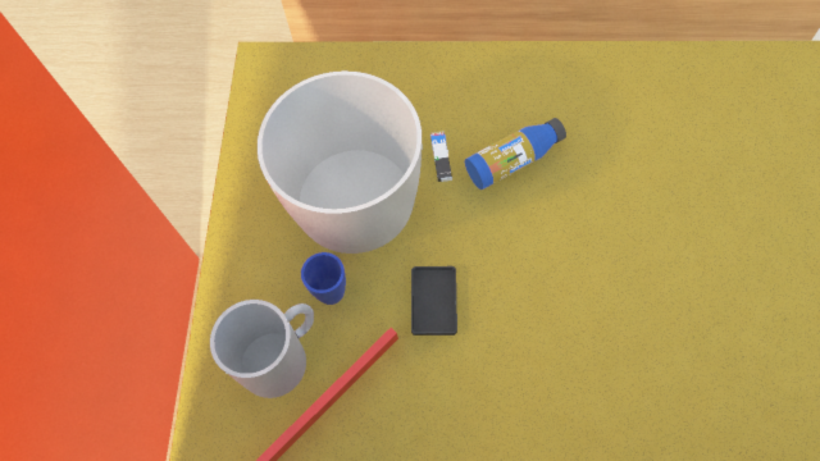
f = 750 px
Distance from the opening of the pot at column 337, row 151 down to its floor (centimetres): 14.4 cm
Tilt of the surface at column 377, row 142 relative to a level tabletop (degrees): 81°
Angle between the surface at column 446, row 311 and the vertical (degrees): 90°
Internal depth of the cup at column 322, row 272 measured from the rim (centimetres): 5.8 cm
